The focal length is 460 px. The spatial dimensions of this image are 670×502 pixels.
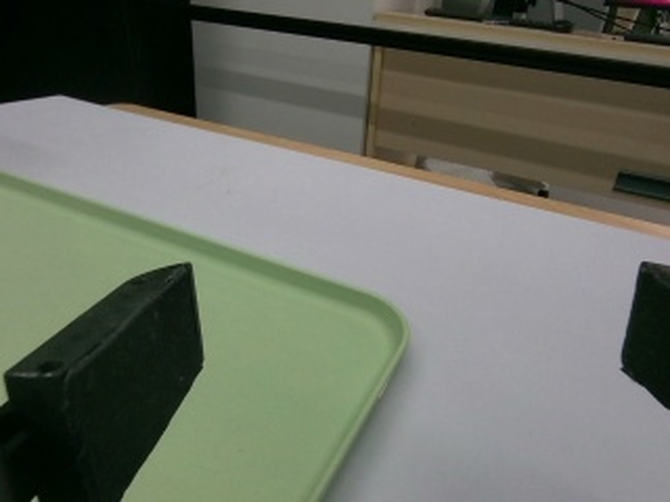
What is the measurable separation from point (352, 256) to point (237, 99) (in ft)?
4.975

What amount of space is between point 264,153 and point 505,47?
753mm

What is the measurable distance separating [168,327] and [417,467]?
5.10 inches

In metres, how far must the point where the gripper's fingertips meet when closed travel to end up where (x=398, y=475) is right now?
0.096

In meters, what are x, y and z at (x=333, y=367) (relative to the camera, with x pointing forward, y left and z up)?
(0.216, 0.000, -0.055)

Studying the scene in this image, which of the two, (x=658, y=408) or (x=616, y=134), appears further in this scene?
(x=616, y=134)

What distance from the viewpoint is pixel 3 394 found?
0.192m

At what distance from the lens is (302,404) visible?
19.5 cm

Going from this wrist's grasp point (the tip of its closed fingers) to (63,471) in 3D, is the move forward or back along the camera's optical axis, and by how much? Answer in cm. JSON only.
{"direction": "back", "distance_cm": 5.1}

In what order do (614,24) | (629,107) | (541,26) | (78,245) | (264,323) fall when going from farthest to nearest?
(614,24) → (541,26) → (629,107) → (78,245) → (264,323)

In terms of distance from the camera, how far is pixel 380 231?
349 mm

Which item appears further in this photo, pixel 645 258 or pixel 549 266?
pixel 645 258

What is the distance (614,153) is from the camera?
1.168 meters

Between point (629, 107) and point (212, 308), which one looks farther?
point (629, 107)

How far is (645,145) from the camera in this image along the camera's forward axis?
1.124m

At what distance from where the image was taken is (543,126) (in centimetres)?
122.7

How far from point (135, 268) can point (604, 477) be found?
0.860 feet

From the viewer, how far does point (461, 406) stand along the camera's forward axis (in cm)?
19.9

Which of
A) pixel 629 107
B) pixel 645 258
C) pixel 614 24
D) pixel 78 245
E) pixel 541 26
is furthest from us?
pixel 614 24

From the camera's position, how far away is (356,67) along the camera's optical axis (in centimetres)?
142.2

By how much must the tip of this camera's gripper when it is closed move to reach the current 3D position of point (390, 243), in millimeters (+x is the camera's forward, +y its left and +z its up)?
(221, -23, 14)

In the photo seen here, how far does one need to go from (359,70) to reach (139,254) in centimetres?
127.9

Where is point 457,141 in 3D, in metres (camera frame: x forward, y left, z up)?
(1.367, -0.377, 0.337)

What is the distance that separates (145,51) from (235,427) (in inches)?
52.31

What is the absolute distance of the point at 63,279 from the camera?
0.877ft

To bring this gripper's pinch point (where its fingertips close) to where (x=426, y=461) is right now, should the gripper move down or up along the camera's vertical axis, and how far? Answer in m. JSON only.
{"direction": "down", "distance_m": 0.074}

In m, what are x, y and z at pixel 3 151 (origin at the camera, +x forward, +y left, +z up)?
(0.442, 0.305, 0.092)
